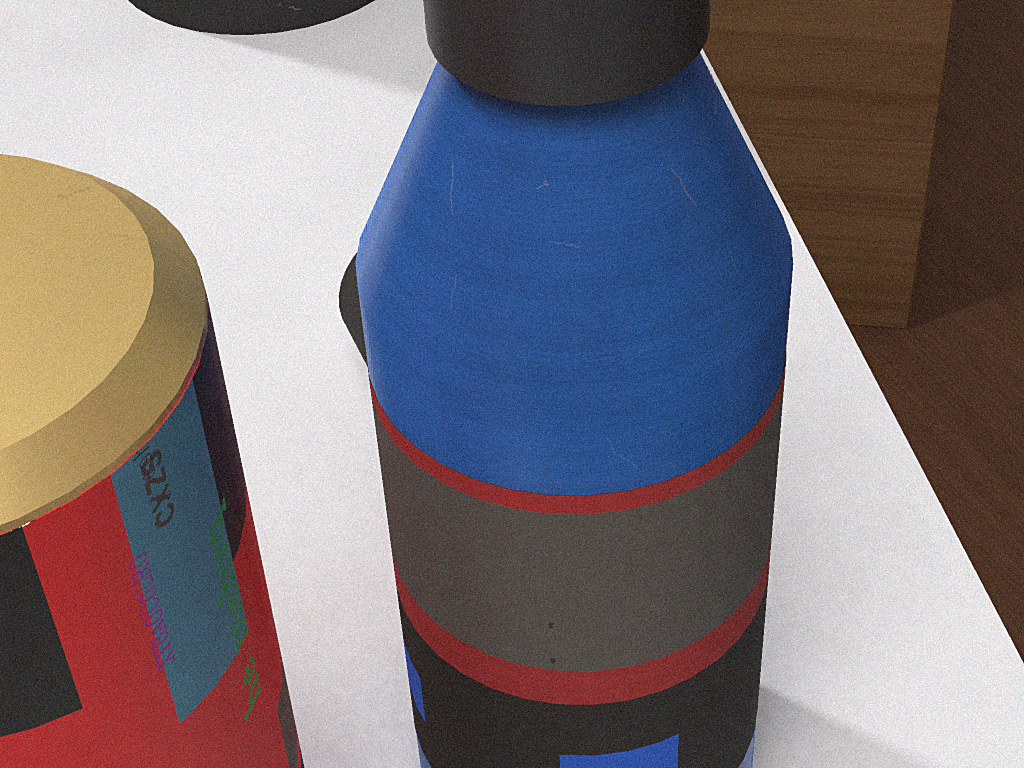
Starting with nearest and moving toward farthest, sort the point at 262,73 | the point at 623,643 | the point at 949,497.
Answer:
the point at 623,643 < the point at 262,73 < the point at 949,497

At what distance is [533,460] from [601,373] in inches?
0.57

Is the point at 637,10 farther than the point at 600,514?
No

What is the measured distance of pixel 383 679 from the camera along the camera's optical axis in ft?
0.990

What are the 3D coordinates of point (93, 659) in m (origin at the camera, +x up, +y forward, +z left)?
(-0.025, 0.169, 0.038)

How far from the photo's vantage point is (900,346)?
214.1 cm

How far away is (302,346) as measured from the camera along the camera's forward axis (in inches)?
14.17

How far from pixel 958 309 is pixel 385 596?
194.8 cm

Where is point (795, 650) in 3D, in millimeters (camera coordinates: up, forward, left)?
(-43, 303, -46)

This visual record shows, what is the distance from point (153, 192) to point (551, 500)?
0.208m

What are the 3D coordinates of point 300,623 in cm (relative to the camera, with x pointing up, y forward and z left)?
(-4.0, 31.1, 3.5)

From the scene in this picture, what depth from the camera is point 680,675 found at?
0.239 m

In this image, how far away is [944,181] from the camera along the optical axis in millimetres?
2354

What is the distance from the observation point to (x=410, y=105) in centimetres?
41.5

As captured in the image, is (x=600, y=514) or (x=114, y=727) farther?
(x=600, y=514)

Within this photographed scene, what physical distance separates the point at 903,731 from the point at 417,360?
12.4 cm

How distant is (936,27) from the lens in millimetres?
1877

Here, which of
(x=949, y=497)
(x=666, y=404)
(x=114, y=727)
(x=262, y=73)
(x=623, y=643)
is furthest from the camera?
(x=949, y=497)

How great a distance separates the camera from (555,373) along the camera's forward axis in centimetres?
20.0

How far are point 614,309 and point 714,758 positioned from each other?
8.7 cm

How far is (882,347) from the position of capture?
2.141 m

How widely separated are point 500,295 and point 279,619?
129 millimetres
